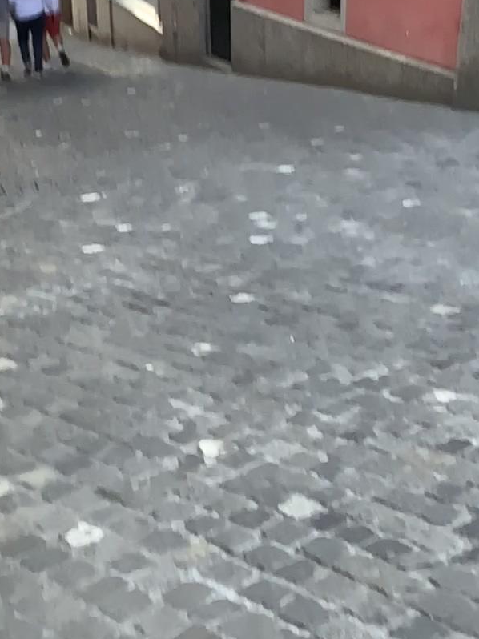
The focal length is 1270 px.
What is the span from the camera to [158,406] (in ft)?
12.5

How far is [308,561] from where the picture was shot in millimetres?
2860

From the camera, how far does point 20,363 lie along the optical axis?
13.9ft

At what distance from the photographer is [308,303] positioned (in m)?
4.73

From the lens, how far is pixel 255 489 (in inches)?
127

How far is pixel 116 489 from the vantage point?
3.26 m
